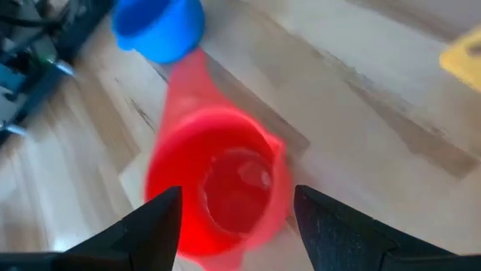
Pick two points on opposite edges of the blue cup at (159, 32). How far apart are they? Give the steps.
Physical size ~ 7.7 cm
Endpoints: (114, 32), (203, 32)
Size in the image = 203 - 114 = 89 px
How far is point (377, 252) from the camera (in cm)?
6.1
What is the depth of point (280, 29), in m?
0.204
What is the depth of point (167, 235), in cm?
8.4
